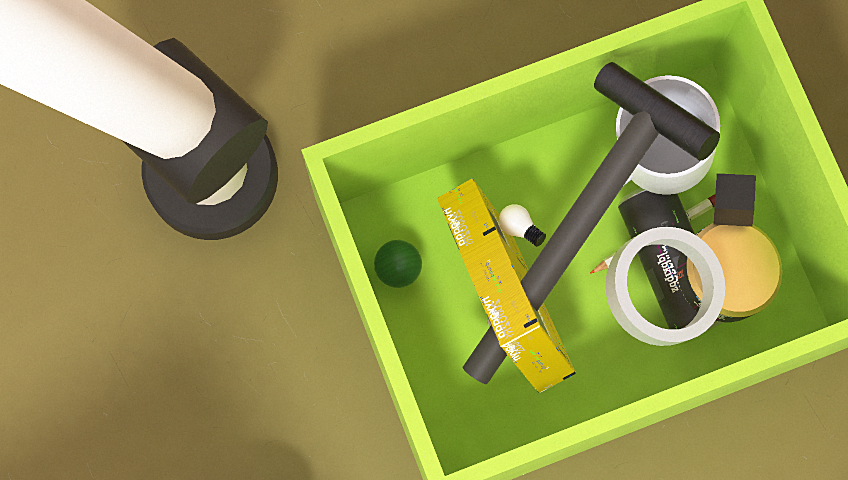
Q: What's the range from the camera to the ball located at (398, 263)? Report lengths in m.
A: 1.47 m.
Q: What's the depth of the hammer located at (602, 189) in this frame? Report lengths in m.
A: 1.34 m.
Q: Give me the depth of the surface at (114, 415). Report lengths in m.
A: 1.48 m.
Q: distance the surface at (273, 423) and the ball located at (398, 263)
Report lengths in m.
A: 0.18 m.
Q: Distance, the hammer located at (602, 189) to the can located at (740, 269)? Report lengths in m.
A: 0.16 m.
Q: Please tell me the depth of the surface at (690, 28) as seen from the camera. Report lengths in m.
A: 1.40 m.
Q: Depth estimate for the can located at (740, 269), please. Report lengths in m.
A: 1.42 m.
